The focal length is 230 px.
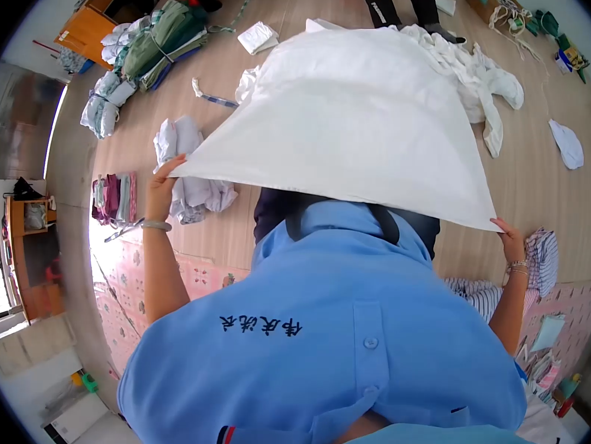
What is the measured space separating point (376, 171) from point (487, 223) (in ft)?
1.007

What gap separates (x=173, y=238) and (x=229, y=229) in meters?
0.299

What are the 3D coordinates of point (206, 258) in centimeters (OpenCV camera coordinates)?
(-38.6, 15.6, 92.7)

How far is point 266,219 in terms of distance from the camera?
500mm

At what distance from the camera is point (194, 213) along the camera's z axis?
2.614 feet

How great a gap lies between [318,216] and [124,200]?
1063mm

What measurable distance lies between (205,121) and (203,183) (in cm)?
29.2

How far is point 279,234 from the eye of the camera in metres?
0.380

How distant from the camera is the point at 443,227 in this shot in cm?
75.4

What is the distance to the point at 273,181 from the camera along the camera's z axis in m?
0.388

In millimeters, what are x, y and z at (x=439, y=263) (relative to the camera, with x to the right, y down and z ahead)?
(583, 170, 784)

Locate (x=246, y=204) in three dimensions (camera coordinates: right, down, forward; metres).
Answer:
(-0.191, -0.069, 0.877)

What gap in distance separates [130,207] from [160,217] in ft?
2.654

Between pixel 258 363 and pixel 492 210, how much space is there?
0.596 m

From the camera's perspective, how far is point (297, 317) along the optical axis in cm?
18.1

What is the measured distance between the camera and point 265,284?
0.202 metres

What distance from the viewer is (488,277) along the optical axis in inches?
29.33

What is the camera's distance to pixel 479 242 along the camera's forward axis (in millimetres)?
736
